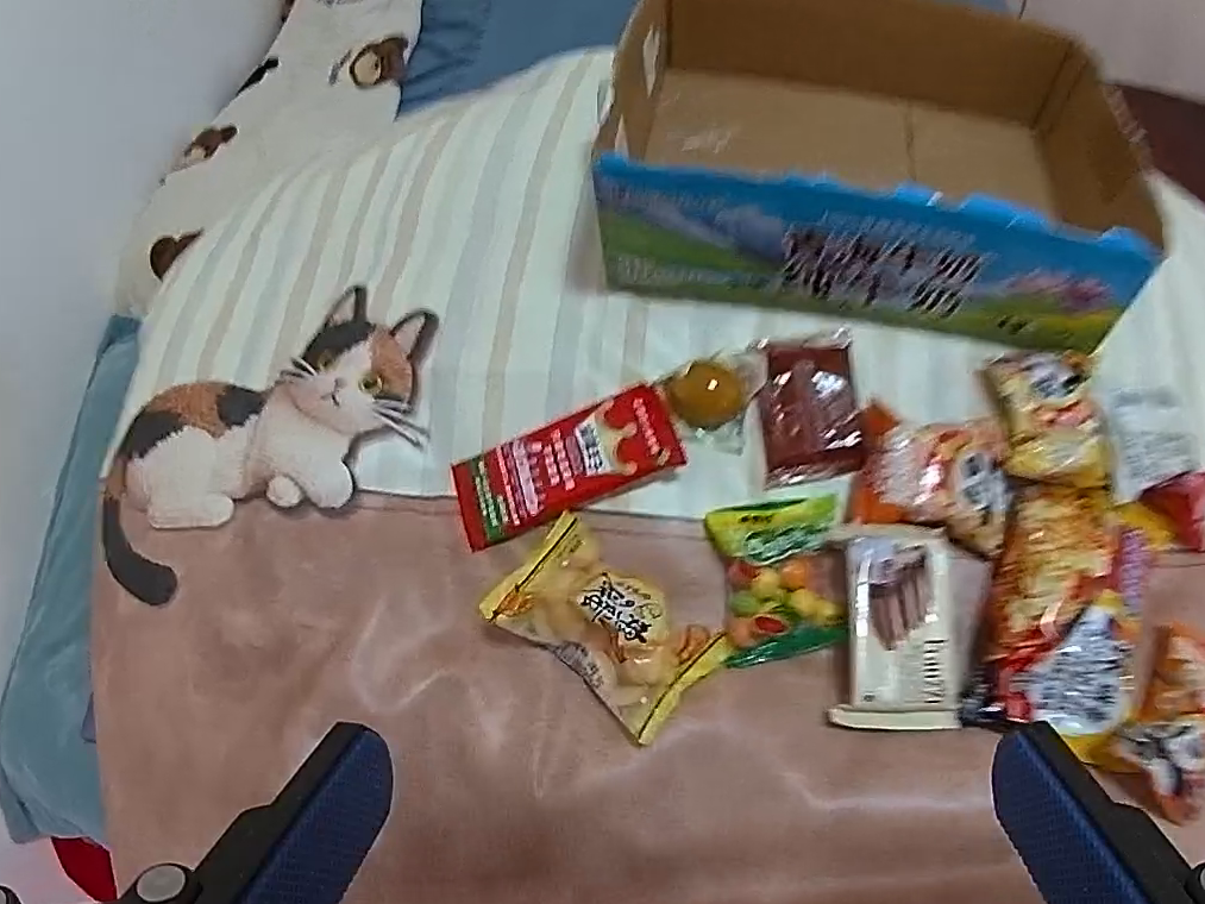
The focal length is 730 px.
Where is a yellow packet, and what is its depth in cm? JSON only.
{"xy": [603, 620], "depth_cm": 37.1}
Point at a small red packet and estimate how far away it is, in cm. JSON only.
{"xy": [623, 438], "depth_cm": 41.7}
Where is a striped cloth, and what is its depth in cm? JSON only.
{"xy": [464, 212], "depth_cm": 47.5}
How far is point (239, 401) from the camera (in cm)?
43.7
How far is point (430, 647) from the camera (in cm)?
39.1
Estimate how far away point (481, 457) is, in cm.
43.1
